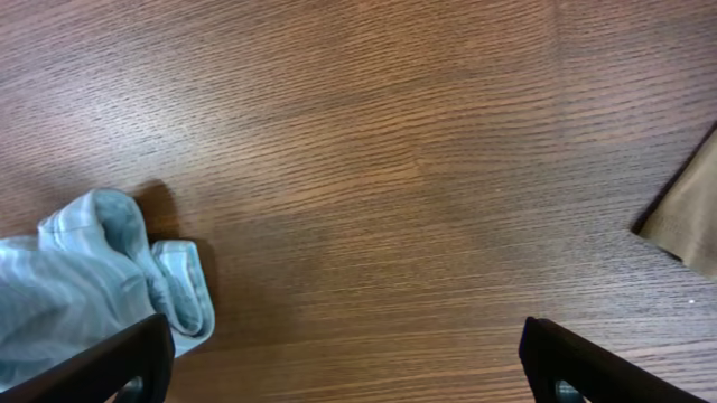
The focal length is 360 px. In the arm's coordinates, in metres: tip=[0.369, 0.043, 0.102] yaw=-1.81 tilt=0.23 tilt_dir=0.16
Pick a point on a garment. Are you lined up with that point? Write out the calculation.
Garment: at (87, 280)
Where the gripper would land: (373, 219)
Error right in the picture ≈ -0.172 m
Error up in the picture ≈ -0.041 m
Picture right, in the arm's axes = (cos(yaw), sin(yaw)) = (cos(-1.81), sin(-1.81)) = (-0.237, -0.972)
Picture up, in the arm's axes = (-sin(yaw), cos(yaw)) = (0.972, -0.237)
Move = error right · picture right + error up · picture up = -0.172 · (-0.237, -0.972) + (-0.041) · (0.972, -0.237) = (0.001, 0.177) m
Target = tip + move = (0.369, 0.043) + (0.001, 0.177) = (0.370, 0.220) m
Length of the move = √(0.001² + 0.177²) = 0.177 m
Lined up (within 0.02 m)? 0.177 ≥ 0.02, so no
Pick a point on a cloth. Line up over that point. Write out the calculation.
Cloth: at (678, 228)
Where the gripper would land: (373, 219)
Error right in the picture ≈ 0.156 m
Error up in the picture ≈ 0.002 m
Picture right, in the arm's axes = (cos(yaw), sin(yaw)) = (cos(-1.81), sin(-1.81)) = (-0.237, -0.972)
Picture up, in the arm's axes = (-sin(yaw), cos(yaw)) = (0.972, -0.237)
Move = error right · picture right + error up · picture up = 0.156 · (-0.237, -0.972) + 0.002 · (0.972, -0.237) = (-0.035, -0.152) m
Target = tip + move = (0.369, 0.043) + (-0.035, -0.152) = (0.334, -0.109) m
Length of the move = √((-0.035)² + (-0.152)²) = 0.156 m
Lined up to begin with (within 0.02 m)? 0.156 ≥ 0.02, so no
